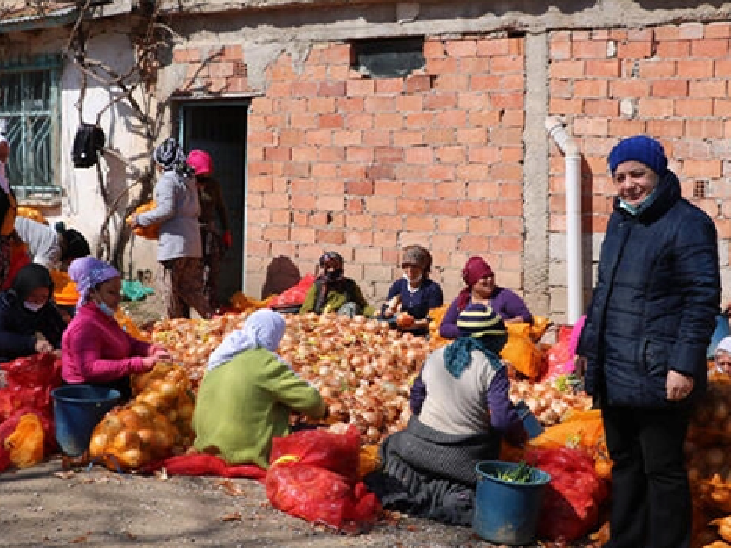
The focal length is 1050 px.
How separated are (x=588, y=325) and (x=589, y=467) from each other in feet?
2.80

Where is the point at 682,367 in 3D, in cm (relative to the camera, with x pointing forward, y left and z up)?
(422, -126, -37)

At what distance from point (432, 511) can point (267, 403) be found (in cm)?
104

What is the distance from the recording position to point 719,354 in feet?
19.8

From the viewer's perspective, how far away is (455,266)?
9708 millimetres

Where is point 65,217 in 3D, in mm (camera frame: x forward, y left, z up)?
(12462, 3585, 679)

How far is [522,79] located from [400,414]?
3879 millimetres

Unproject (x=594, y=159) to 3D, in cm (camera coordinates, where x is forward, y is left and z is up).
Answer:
(904, -195, 98)

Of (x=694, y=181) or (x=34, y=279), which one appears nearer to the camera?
(x=34, y=279)

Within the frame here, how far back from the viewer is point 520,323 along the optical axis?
26.5 feet

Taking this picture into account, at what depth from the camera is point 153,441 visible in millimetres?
5508

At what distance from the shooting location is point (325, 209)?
34.2 feet

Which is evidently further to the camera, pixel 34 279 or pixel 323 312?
pixel 323 312

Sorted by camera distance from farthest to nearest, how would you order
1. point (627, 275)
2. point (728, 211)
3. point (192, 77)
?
point (192, 77)
point (728, 211)
point (627, 275)

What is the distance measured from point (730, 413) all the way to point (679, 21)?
4914 millimetres

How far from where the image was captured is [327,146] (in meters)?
10.4

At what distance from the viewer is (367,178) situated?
10.2 metres

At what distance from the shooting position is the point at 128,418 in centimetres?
554

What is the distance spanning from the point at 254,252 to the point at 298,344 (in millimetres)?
2822

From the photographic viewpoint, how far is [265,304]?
10475 mm

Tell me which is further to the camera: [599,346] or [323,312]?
[323,312]

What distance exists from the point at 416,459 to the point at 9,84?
385 inches

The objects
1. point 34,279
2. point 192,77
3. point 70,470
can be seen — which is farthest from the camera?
point 192,77
